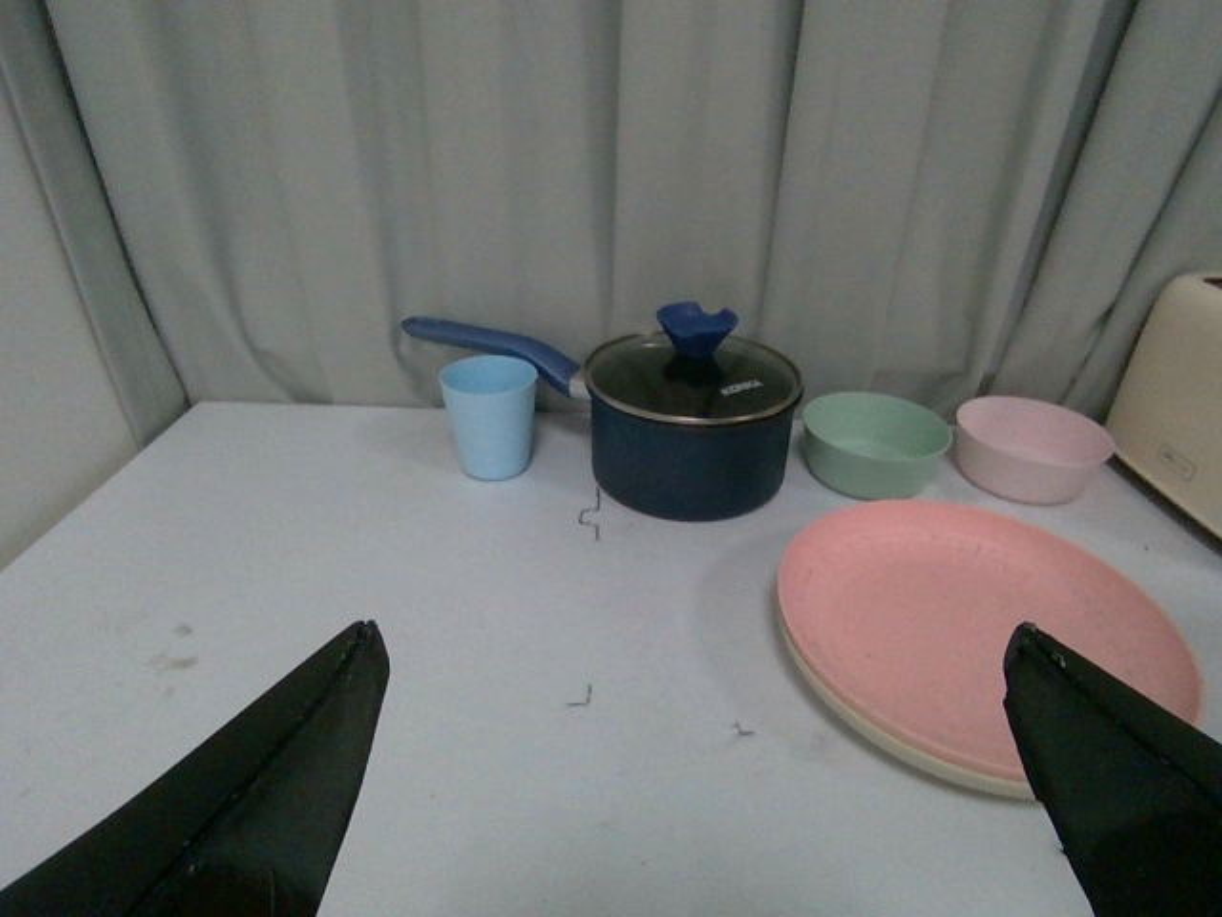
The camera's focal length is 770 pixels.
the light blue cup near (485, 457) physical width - 2.5 inches.
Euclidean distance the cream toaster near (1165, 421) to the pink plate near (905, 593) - 11.8 inches.
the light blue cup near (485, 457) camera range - 24.0 inches.
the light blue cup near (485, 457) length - 4.1 inches.
